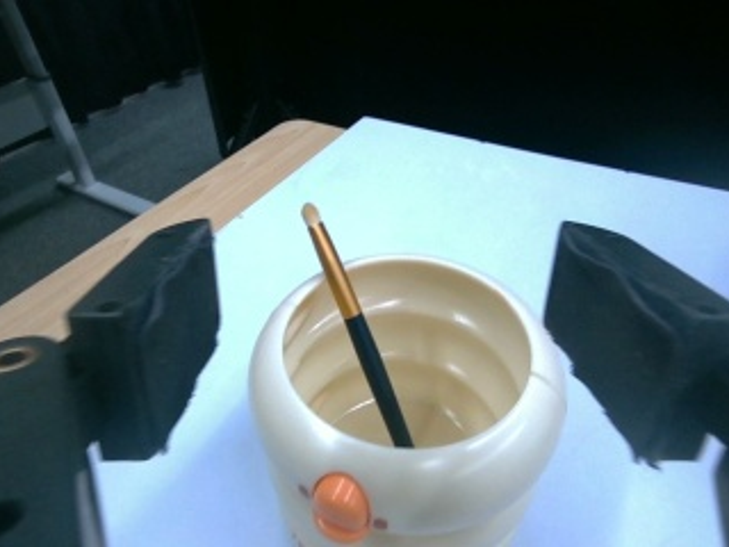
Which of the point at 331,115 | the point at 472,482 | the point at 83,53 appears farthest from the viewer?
the point at 83,53

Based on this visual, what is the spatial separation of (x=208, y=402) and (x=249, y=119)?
125.5cm

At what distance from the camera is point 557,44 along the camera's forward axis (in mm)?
727

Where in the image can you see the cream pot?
[408,395]

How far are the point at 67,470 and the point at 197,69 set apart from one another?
106.43 inches

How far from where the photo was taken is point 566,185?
1.346 feet

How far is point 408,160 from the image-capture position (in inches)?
17.53

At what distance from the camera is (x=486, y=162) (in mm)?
440

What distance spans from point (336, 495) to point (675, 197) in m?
0.38

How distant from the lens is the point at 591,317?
0.307 feet

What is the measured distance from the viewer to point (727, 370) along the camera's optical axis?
7.3cm

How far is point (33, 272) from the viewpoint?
4.298ft

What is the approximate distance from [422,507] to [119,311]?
0.313 feet

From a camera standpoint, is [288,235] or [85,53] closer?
[288,235]

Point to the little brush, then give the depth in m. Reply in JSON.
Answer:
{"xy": [358, 327], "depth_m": 0.162}

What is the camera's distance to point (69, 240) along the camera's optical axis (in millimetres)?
1419

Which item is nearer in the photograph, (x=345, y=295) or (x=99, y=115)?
(x=345, y=295)

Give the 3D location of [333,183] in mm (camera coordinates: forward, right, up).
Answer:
(419, -26, 76)

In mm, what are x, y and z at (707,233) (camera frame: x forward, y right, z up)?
(358, 245, 29)
